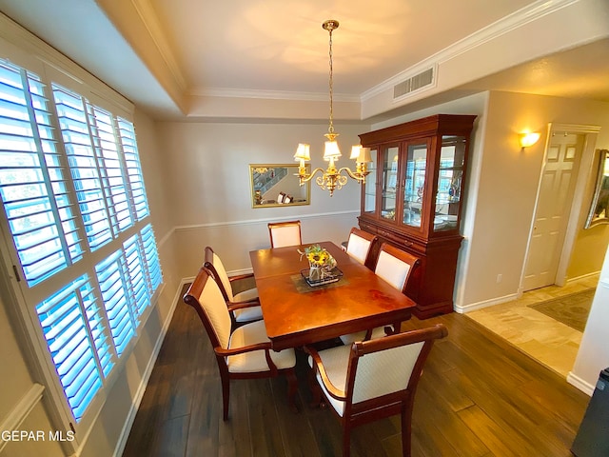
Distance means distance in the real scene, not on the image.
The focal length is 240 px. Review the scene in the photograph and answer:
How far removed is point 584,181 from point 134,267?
5228 millimetres

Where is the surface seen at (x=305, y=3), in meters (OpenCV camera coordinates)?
(0.01, -1.43, 1.52)

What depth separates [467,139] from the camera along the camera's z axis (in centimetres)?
253

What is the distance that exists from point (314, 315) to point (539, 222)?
11.1 ft

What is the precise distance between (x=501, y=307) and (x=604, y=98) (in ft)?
8.79

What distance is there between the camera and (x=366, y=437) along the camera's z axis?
1550 millimetres

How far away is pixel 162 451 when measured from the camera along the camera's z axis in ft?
4.93

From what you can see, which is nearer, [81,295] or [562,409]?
[81,295]

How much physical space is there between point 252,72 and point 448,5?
182cm

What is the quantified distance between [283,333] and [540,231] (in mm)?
3682

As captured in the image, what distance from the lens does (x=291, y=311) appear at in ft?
5.30

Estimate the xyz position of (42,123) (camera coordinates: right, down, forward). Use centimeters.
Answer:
(-124, -50, 113)

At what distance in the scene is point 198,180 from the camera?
358cm

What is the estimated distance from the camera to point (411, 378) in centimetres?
129

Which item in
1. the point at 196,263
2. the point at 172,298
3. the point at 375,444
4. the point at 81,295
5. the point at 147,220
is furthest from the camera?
the point at 196,263

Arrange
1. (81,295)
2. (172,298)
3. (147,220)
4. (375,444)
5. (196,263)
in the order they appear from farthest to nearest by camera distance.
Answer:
(196,263), (172,298), (147,220), (375,444), (81,295)

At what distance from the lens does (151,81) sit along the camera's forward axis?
5.94 feet

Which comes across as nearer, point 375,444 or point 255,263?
point 375,444

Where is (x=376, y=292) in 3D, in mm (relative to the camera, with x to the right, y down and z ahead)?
(544, 486, 1816)

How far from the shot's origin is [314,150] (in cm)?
396

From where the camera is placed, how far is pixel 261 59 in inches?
89.0

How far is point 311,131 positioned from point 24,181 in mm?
3434

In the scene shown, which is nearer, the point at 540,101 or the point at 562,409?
the point at 562,409
